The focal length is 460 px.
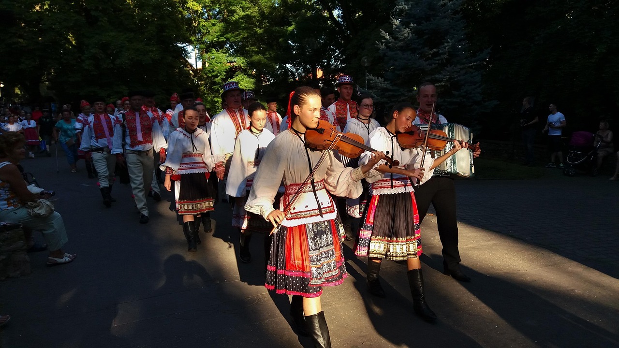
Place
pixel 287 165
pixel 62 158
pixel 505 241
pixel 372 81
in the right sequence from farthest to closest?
pixel 62 158
pixel 372 81
pixel 505 241
pixel 287 165

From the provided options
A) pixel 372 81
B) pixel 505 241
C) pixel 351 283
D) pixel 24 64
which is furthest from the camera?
pixel 24 64

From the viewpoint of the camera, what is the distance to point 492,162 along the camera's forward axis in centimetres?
1530

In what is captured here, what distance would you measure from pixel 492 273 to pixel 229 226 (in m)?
4.28

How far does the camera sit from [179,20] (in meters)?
28.1

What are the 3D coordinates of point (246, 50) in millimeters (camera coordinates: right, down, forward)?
(-4138, -8132, 30391)

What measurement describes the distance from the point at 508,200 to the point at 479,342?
6.57m

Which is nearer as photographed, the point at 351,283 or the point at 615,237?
the point at 351,283

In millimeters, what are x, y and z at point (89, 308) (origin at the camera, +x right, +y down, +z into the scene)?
(-2171, 1326, 4543)

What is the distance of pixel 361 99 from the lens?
21.7ft

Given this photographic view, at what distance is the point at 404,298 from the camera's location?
15.2 ft

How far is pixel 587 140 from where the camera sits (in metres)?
12.6

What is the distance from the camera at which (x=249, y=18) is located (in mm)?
30375

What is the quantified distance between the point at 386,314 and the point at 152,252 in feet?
11.6

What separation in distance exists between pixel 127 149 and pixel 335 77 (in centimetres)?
1906

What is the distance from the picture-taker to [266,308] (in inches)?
175

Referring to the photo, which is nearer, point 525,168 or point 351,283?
point 351,283

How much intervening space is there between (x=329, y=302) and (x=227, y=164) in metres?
3.11

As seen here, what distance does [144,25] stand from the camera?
1053 inches

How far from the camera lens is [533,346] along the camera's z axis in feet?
11.8

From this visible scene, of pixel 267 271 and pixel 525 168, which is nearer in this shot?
pixel 267 271

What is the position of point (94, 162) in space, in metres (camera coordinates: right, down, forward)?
(-4.36, -0.23, 9.30)

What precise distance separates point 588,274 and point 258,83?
88.6 ft
